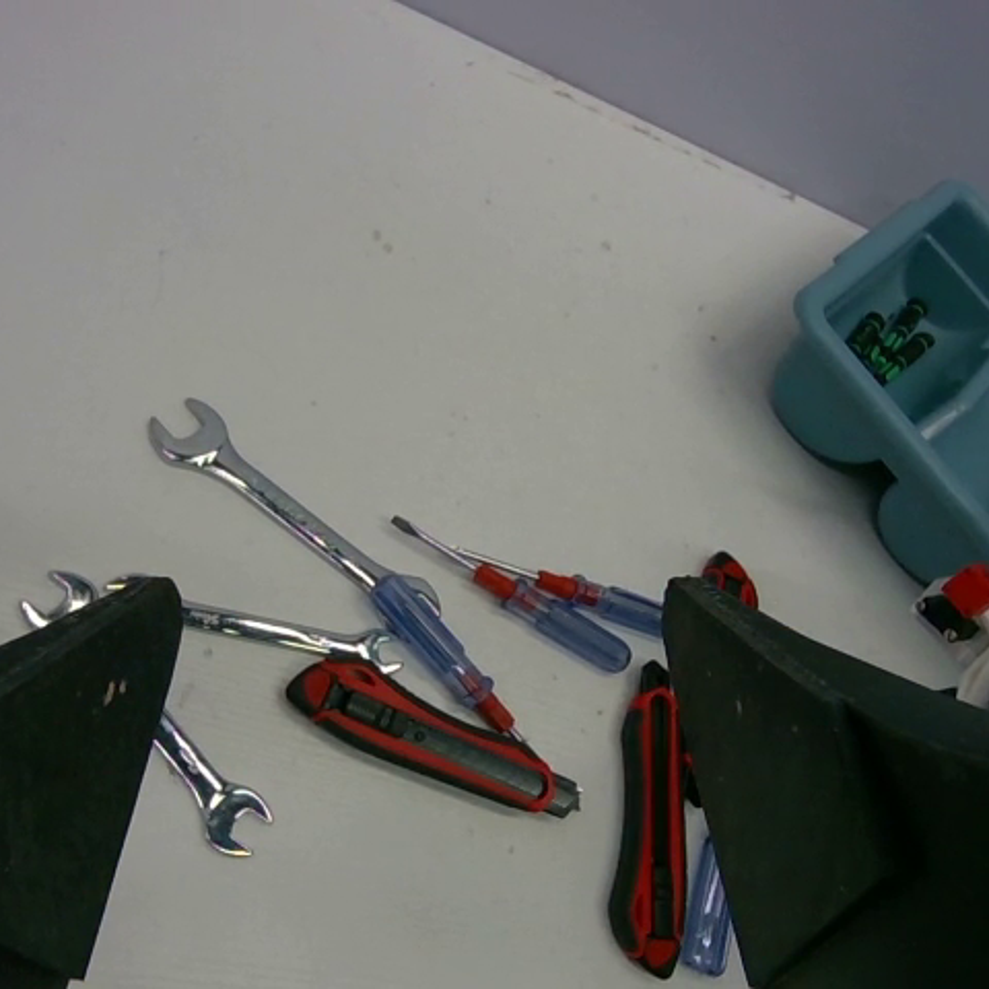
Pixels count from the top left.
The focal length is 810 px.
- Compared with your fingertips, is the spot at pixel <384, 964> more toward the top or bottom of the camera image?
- Bottom.
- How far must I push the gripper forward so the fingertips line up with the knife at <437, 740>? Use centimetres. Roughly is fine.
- 8 centimetres.
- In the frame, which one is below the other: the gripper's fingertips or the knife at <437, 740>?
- The knife at <437, 740>.
